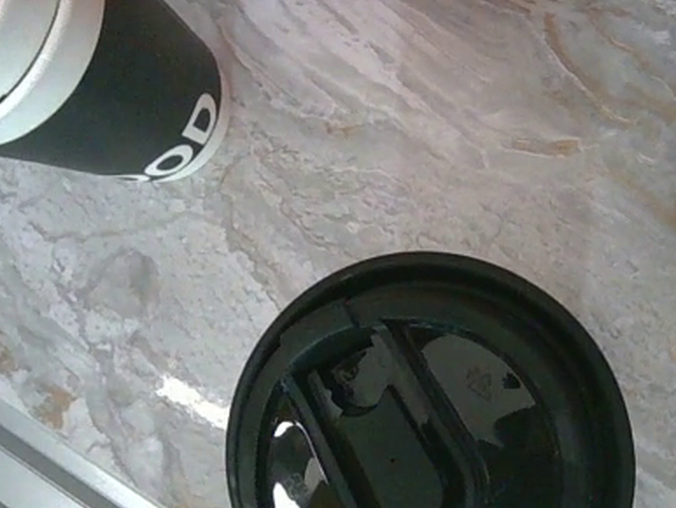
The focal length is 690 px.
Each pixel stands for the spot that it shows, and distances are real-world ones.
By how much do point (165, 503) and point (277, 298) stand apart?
0.097 meters

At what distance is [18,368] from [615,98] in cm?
27.4

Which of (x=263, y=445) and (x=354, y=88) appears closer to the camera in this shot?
(x=263, y=445)

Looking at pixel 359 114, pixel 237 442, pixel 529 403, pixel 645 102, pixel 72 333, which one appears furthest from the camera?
pixel 72 333

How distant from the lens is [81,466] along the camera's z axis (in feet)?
0.985

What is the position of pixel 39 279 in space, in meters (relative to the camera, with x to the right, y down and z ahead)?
(-0.130, 0.012, 0.317)

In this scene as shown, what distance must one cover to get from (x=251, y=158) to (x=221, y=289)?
5.5cm

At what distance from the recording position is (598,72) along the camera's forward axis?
246 mm

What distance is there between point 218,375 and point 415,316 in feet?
0.556

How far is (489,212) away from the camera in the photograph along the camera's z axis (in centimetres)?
25.3

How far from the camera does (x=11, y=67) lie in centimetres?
18.0

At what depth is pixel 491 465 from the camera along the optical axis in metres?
0.125

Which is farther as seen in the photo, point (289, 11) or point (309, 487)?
point (289, 11)

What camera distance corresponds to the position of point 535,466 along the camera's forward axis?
12.2 cm

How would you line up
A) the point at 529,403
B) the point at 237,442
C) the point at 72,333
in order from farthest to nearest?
1. the point at 72,333
2. the point at 237,442
3. the point at 529,403

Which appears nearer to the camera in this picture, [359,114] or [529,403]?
[529,403]

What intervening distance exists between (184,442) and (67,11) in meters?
0.169

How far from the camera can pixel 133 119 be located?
0.770 feet

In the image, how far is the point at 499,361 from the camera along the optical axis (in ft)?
0.415

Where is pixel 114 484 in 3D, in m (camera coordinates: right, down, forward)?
(-0.094, 0.098, 0.294)

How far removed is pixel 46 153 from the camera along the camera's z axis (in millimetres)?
225

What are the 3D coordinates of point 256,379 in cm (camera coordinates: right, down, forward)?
(-1.7, 2.6, 14.4)

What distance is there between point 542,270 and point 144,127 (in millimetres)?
147
